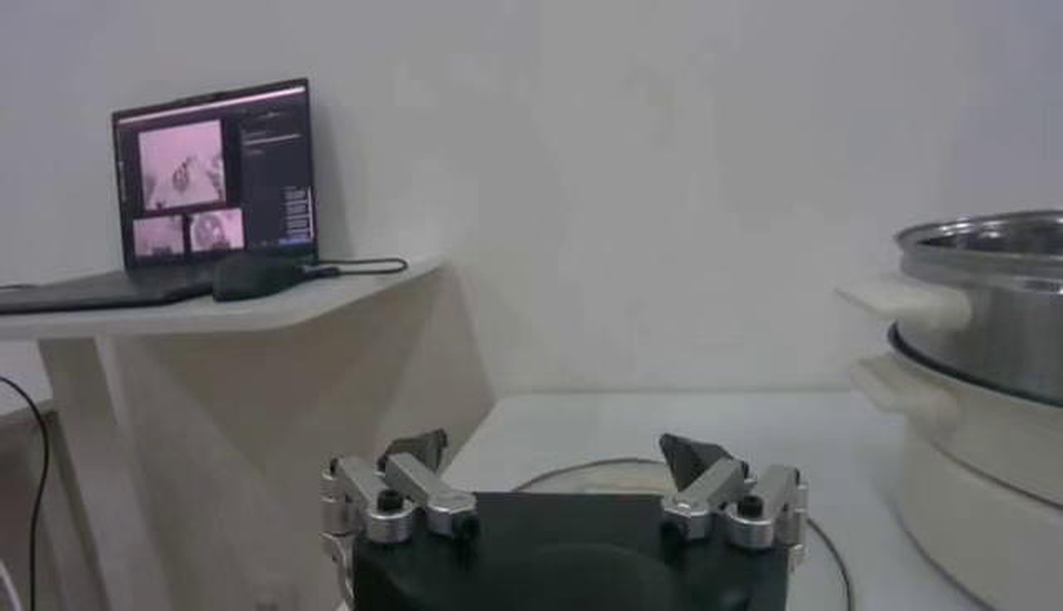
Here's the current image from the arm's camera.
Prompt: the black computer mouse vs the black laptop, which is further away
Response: The black laptop

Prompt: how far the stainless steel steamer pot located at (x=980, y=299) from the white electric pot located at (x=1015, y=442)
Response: 3.1 in

